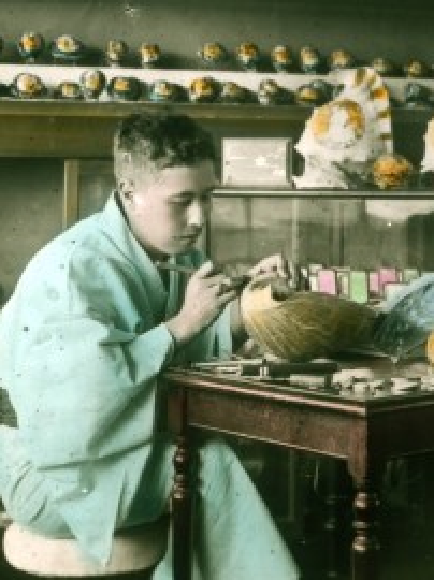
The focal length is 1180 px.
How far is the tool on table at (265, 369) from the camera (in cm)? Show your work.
Opposite edges: (192, 368), (338, 368)
Actual size: about 29.3 cm
Size in pixels = 338 - 192 = 146 px
Depth = focal length * actual size / size in pixels = 1180 * 29.3 / 146 = 236.8 cm
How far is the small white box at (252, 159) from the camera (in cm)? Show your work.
Opposite edges: (222, 161), (291, 162)
Actual size: about 21.1 cm
Size in pixels = sqrt((291 - 222)^2 + (162 - 161)^2) = 69 px
Depth = focal length * actual size / size in pixels = 1180 * 21.1 / 69 = 360.8 cm
